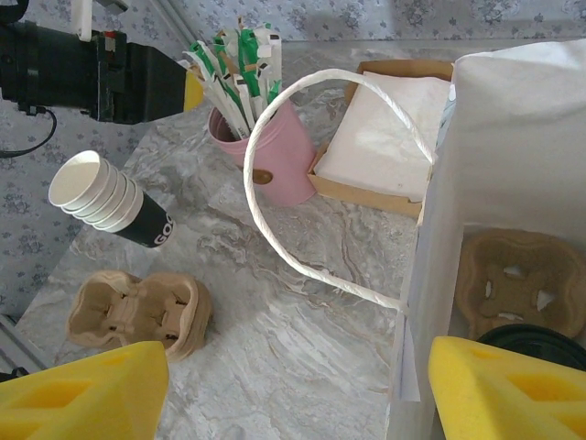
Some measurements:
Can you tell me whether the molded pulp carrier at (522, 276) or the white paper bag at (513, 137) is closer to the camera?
the white paper bag
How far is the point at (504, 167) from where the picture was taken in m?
0.272 m
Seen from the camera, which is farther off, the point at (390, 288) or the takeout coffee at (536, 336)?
the point at (390, 288)
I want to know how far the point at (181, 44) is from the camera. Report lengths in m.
0.870 m
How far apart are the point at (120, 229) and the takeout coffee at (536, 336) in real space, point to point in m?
0.506 m
